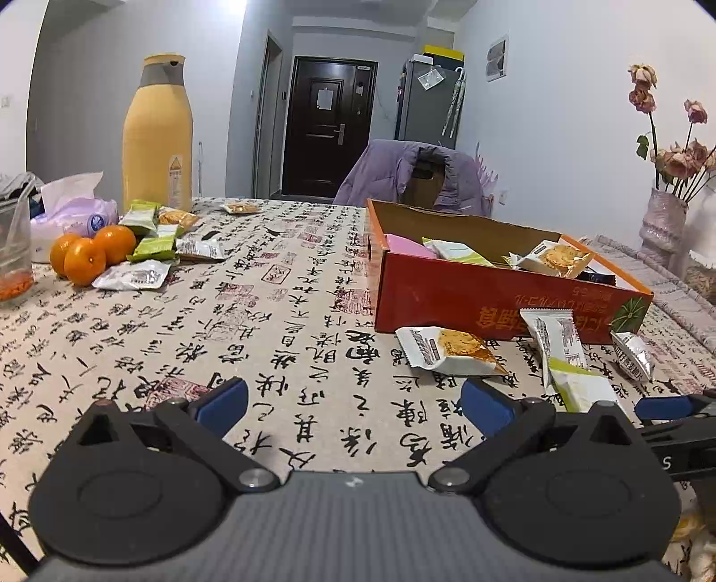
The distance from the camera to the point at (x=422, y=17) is 293.4 cm.
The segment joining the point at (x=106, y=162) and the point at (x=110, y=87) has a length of 73.2 cm.
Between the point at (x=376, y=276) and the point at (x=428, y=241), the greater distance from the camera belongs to the point at (x=428, y=241).
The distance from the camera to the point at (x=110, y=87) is 196.9 cm.
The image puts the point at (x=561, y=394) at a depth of 21.1 cm.
